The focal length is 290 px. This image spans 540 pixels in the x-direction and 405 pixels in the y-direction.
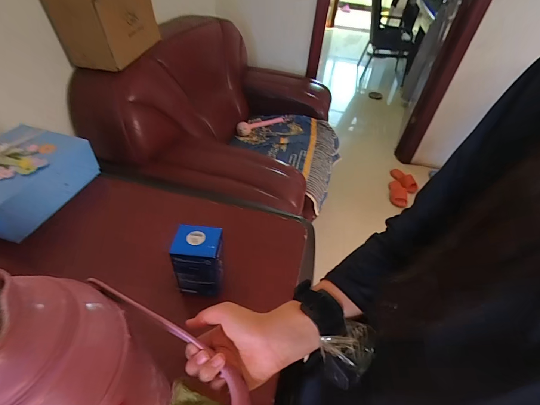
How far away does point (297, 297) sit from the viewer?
32.5 cm

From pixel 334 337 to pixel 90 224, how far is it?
2.158ft

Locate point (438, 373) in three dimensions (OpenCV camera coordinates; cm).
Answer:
(11.2, 11.4, 19.3)

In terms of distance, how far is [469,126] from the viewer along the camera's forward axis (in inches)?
85.64

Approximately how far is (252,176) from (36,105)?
1081mm

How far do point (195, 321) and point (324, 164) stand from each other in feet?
4.385

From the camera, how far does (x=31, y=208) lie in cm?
66.6

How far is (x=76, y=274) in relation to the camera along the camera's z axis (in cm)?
69.6

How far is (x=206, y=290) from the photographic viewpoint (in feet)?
1.924

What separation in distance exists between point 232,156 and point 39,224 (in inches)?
27.42

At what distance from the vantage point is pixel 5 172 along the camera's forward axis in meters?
0.655

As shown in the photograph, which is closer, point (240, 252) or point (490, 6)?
point (240, 252)

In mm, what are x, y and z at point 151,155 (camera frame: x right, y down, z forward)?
(-456, -180, 1118)

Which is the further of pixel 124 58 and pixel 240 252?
pixel 124 58

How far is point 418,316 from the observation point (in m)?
0.227

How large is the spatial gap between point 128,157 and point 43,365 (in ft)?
3.344

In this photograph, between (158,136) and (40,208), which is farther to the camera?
(158,136)

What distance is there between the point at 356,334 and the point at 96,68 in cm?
121.3

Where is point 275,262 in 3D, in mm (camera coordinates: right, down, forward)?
(14, 159, 771)

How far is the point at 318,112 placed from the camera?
5.957 feet

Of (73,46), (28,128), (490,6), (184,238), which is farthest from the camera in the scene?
(490,6)

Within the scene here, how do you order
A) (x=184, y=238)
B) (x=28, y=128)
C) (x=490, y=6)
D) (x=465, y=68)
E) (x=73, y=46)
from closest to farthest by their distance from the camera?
1. (x=184, y=238)
2. (x=28, y=128)
3. (x=73, y=46)
4. (x=490, y=6)
5. (x=465, y=68)

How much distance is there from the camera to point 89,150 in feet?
2.591
